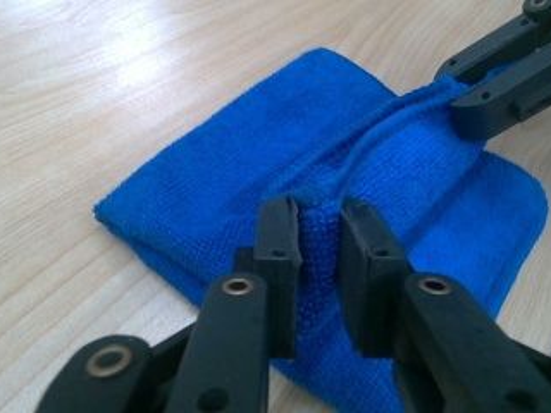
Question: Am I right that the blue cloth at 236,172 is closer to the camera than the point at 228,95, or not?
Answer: Yes

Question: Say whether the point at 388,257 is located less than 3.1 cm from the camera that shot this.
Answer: No

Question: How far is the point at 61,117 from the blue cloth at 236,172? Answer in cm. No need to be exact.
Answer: 10 cm

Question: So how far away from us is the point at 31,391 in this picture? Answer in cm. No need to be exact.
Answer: 12 cm

